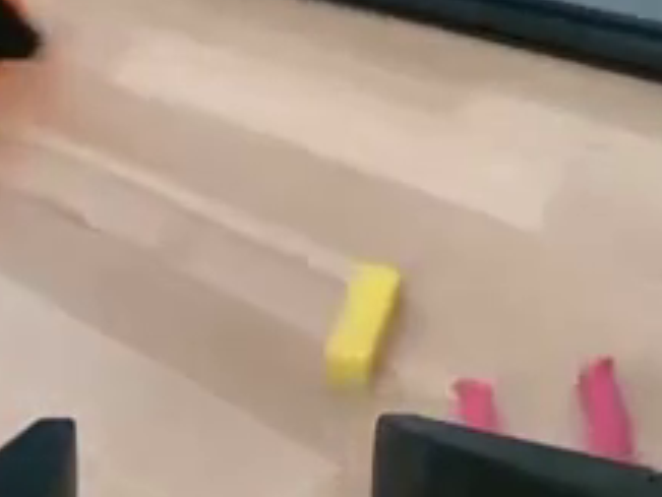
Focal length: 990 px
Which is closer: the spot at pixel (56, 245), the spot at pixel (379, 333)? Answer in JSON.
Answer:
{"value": "spot at pixel (379, 333)"}
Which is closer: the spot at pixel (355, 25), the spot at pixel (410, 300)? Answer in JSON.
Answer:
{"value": "spot at pixel (410, 300)"}
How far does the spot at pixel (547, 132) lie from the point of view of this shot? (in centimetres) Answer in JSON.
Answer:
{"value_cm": 51.5}
